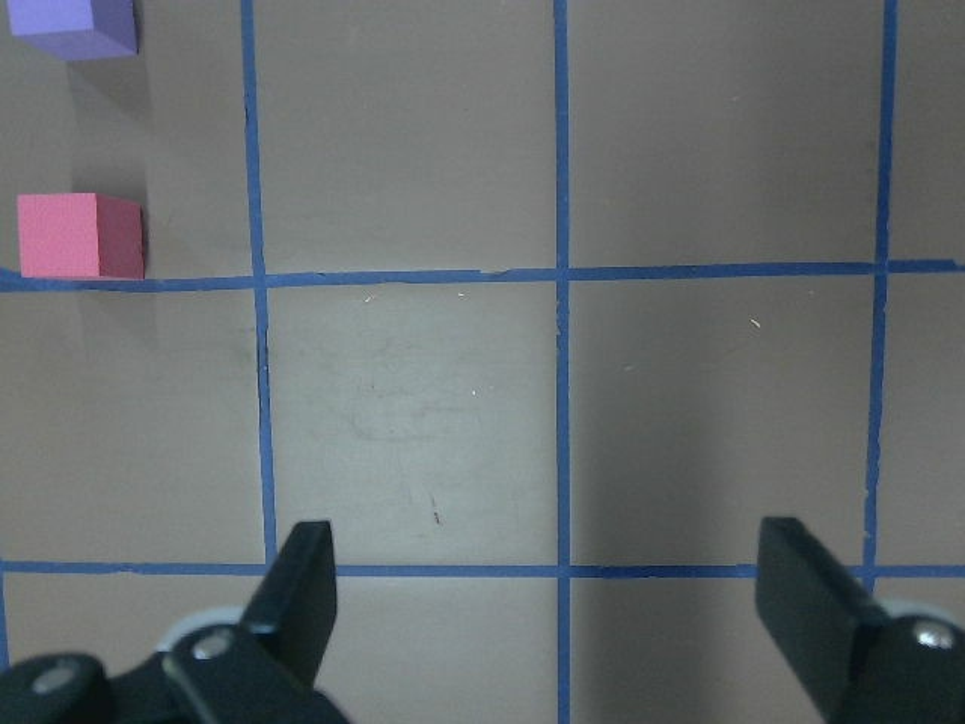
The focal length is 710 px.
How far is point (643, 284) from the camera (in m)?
0.544
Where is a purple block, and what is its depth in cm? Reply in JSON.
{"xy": [68, 29], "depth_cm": 49.7}
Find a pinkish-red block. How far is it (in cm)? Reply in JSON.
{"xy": [76, 234], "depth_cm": 50.6}
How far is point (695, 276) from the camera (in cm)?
54.2
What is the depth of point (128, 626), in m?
0.595
